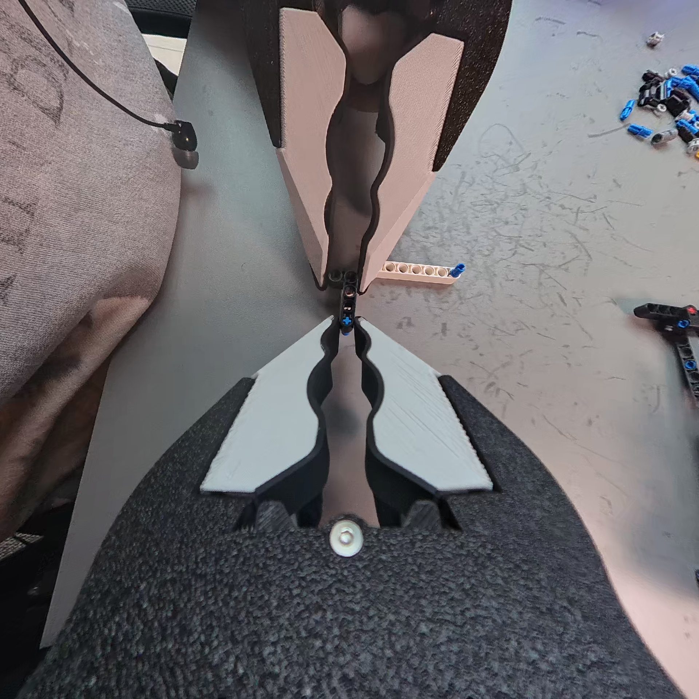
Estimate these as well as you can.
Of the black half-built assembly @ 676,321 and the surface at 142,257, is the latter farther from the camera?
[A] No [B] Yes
[A]
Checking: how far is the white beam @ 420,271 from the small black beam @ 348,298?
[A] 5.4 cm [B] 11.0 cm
[A]
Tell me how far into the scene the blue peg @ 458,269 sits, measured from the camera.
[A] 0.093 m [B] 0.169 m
[B]
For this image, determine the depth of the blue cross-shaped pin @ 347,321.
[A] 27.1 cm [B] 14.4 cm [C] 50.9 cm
[B]
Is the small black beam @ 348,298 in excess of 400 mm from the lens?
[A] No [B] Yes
[A]
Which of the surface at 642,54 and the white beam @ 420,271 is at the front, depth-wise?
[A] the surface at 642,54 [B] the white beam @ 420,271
[B]
